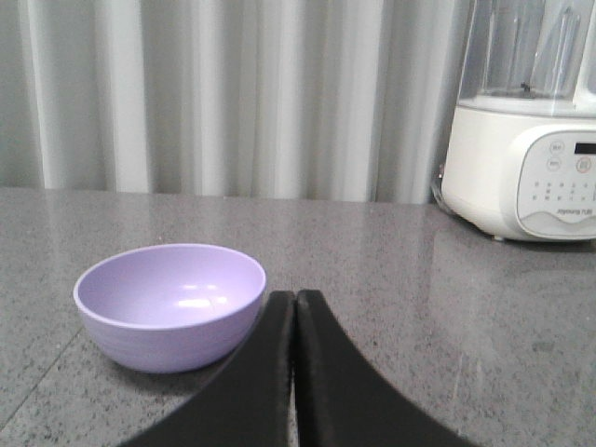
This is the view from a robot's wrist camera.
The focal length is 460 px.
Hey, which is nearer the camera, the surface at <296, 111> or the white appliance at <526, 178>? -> white appliance at <526, 178>
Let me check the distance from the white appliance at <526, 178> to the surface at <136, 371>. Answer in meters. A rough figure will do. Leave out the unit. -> 0.48
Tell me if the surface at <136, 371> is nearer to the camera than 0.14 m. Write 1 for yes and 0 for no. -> 0
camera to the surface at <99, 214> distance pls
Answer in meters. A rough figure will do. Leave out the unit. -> 0.66
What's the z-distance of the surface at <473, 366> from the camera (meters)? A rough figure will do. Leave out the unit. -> 0.36
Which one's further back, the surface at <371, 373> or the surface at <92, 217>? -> surface at <92, 217>
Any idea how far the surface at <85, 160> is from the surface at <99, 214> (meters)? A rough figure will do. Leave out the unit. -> 0.19
